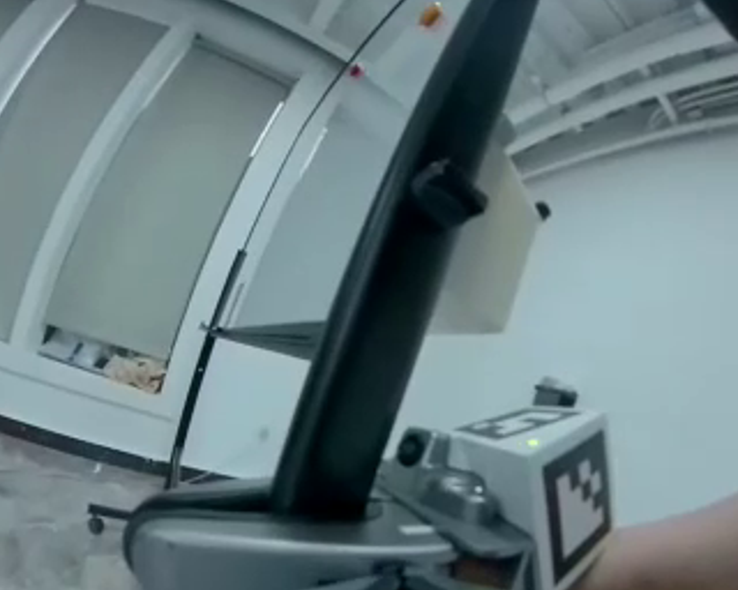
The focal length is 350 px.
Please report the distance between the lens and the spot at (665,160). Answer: 1.36 meters
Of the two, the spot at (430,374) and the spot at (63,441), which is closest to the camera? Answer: the spot at (63,441)
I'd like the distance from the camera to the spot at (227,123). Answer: 1.95 meters
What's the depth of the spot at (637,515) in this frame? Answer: 0.79 meters
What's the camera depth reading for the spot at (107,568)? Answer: 0.66 meters
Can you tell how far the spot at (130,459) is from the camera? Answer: 1.37 meters
